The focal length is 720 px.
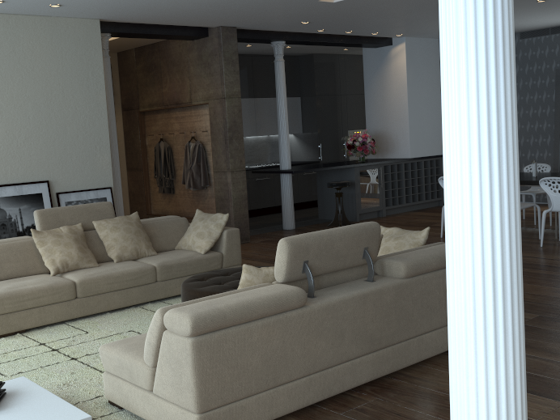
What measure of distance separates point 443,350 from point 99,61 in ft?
18.8

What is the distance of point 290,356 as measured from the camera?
3791 millimetres

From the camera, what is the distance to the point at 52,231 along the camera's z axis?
21.7ft

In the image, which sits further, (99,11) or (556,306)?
(99,11)

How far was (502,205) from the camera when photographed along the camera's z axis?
160 centimetres

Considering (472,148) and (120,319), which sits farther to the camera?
(120,319)

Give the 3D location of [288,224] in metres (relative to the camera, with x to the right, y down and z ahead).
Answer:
(0.13, 0.23, 11.20)

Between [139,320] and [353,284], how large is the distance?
2437 millimetres

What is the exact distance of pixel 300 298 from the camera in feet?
12.5

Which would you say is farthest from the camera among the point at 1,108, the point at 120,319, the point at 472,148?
the point at 1,108

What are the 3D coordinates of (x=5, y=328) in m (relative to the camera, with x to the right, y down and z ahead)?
(-2.21, 0.96, 5.76)

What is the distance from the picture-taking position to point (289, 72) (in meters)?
14.0

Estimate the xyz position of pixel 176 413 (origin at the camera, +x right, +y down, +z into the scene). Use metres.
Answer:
(-0.51, 1.01, 3.56)

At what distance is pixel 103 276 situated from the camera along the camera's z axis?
631 centimetres

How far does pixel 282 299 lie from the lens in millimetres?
3742

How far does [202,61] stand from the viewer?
10081 millimetres

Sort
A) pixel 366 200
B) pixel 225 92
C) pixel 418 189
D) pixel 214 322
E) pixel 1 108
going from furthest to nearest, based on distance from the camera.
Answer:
pixel 418 189 > pixel 366 200 > pixel 225 92 > pixel 1 108 > pixel 214 322

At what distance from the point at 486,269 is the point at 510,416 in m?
0.35

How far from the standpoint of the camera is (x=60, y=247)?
6.46m

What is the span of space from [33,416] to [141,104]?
8397mm

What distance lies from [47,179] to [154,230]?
174 cm

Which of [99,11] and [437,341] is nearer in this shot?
[437,341]

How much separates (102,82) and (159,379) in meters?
5.69
